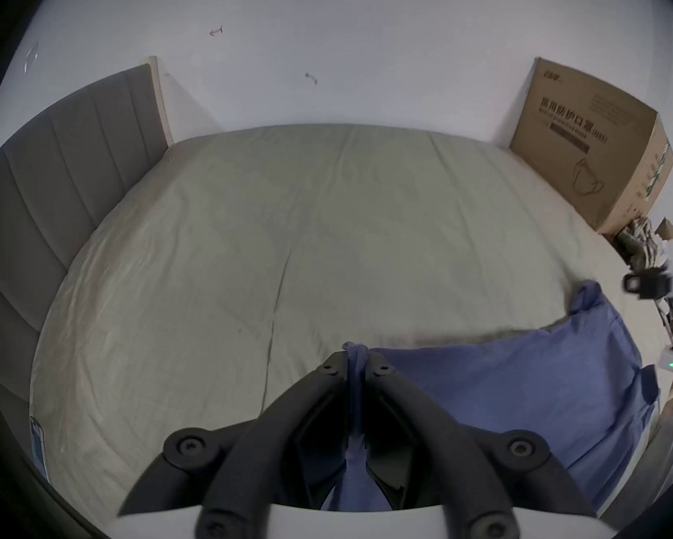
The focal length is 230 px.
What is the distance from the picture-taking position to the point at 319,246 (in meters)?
0.329

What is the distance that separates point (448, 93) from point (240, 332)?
0.972 metres

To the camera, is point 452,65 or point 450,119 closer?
point 452,65

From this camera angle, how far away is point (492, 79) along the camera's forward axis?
53.4 centimetres

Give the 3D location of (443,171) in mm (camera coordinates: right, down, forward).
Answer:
(267, -246, 501)

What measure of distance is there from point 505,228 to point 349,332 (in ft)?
1.238

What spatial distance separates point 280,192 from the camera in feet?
1.375

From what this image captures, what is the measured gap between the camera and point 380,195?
417 mm

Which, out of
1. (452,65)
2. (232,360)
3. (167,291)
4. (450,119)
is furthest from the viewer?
(450,119)

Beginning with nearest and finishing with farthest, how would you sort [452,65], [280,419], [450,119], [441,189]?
[280,419] → [441,189] → [452,65] → [450,119]

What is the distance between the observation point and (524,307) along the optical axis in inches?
10.22

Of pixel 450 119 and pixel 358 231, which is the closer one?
pixel 358 231

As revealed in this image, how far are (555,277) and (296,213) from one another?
491mm

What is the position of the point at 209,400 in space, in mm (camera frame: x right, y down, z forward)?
(-135, 138, 193)

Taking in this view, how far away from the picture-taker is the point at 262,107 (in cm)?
67.3

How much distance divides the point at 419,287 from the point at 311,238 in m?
0.170

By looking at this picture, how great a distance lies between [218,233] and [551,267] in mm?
607

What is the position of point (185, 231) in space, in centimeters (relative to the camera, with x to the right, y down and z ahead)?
(-27.0, -6.2, 35.2)

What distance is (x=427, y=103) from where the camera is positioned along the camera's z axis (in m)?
0.661

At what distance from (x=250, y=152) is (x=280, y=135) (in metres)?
0.151

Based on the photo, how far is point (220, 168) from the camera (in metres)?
0.499

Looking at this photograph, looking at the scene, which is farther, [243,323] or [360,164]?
[360,164]

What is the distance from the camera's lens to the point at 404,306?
269 mm
